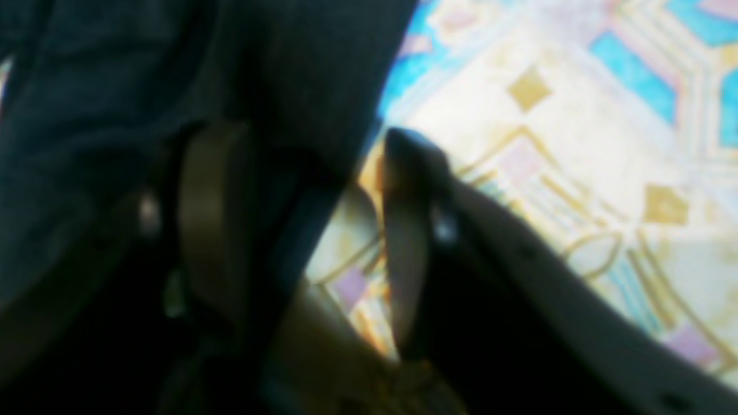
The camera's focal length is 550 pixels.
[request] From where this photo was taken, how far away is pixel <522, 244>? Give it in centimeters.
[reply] 8.3 cm
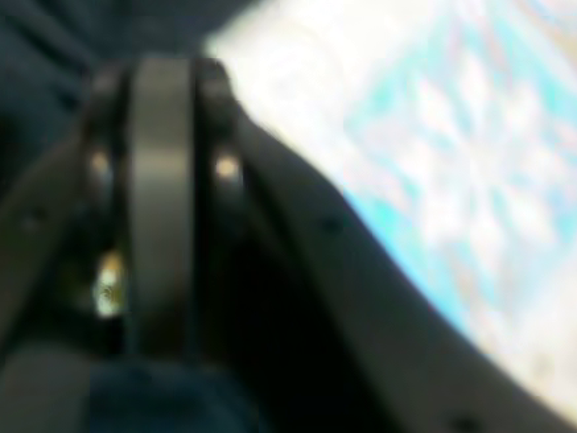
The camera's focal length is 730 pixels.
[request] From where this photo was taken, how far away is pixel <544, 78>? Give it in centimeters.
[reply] 25.2 cm
